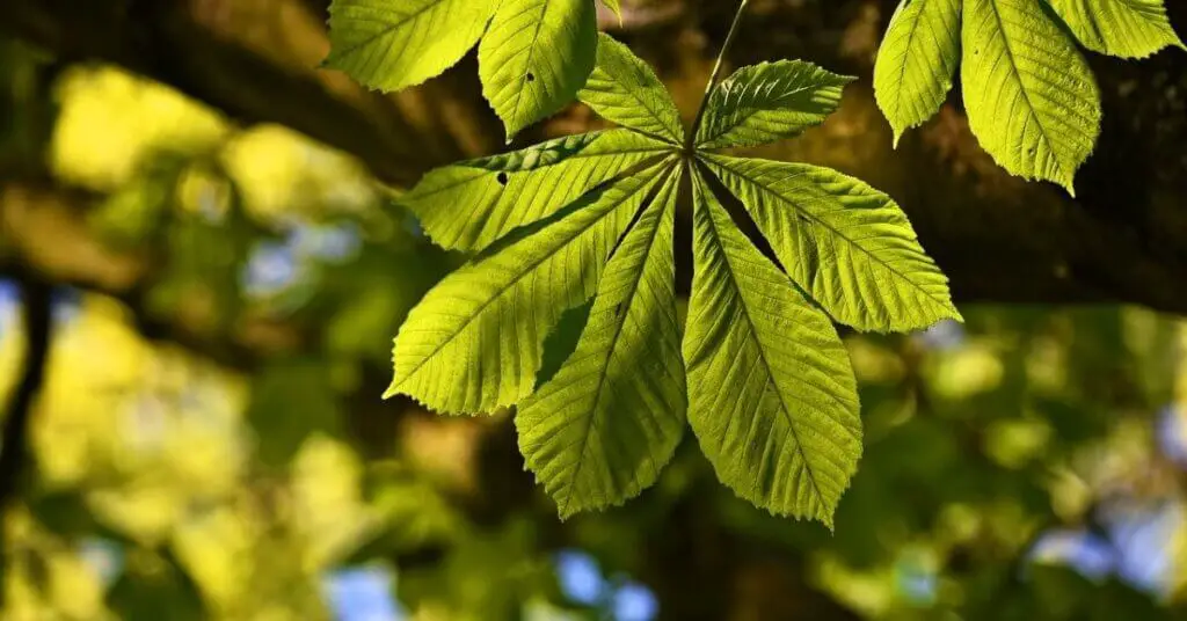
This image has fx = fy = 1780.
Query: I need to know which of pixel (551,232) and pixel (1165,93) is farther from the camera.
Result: Comparing how far pixel (551,232) and pixel (1165,93) are from the camera, the farther is pixel (1165,93).
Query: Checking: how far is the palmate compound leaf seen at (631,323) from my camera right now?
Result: The distance between the lens and the palmate compound leaf seen at (631,323) is 682 millimetres.
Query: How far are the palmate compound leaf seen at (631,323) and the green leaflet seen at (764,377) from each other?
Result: The distance separating the palmate compound leaf seen at (631,323) and the green leaflet seen at (764,377) is roughly 55 millimetres.
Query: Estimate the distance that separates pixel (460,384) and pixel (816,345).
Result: The distance separating pixel (460,384) and pixel (816,345) is roughly 136 millimetres.
